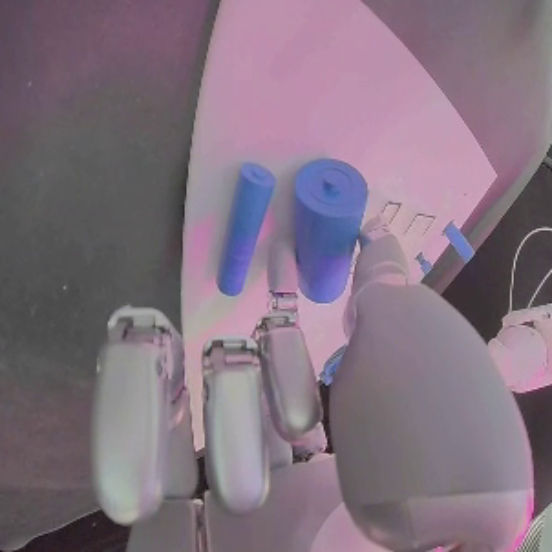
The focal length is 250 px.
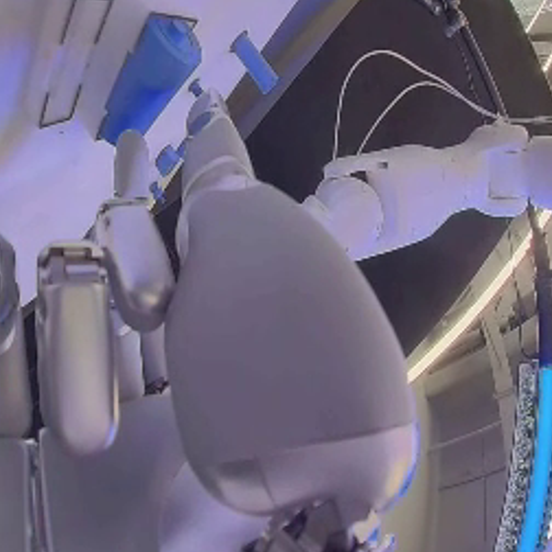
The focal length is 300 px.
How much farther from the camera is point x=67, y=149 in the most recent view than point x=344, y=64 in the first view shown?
5.2 cm

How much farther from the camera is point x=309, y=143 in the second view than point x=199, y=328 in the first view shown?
59.8 cm

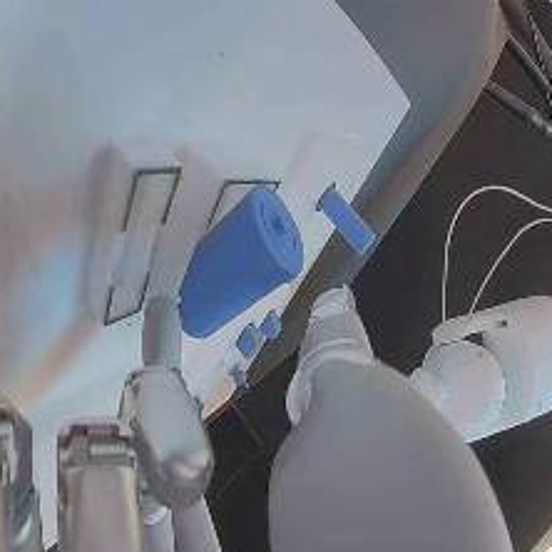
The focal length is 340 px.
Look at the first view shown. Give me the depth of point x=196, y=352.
16.1 cm

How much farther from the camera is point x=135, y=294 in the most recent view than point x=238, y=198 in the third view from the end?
3.0 cm

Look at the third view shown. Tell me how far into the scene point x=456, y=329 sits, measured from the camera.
35.2 cm

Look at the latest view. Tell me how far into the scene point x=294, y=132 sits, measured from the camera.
17.4 cm

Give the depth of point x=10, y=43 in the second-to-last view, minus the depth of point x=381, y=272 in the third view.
-69.0 cm

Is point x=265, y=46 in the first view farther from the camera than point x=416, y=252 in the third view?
No

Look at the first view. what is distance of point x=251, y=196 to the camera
9.1 cm

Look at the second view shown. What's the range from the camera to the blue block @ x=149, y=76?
10.8 cm

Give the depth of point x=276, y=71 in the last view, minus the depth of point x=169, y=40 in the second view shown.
3.4 cm

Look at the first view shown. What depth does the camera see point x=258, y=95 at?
8.2 cm

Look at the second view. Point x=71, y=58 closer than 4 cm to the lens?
No

